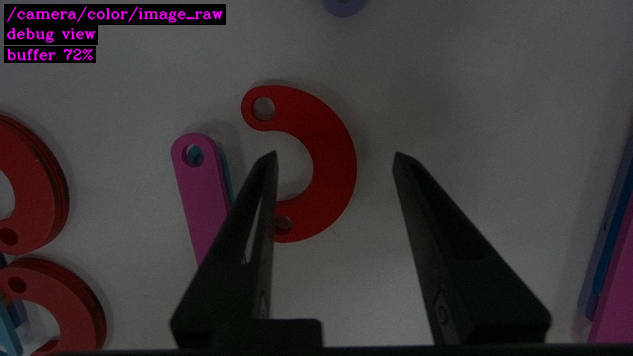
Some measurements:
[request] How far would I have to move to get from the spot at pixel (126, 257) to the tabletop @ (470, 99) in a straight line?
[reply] 18 centimeters.
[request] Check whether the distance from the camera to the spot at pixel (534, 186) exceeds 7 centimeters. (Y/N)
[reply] Y.
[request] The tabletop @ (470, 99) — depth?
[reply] 13 centimeters.
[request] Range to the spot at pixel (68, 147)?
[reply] 15 centimeters.
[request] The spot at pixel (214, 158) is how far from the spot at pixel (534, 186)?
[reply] 13 centimeters.
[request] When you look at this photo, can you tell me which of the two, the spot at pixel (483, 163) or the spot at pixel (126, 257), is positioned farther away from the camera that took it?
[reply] The spot at pixel (126, 257).
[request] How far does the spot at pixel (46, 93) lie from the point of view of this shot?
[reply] 14 centimeters.
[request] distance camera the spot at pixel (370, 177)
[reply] 14 centimeters.
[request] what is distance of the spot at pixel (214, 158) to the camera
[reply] 13 centimeters.
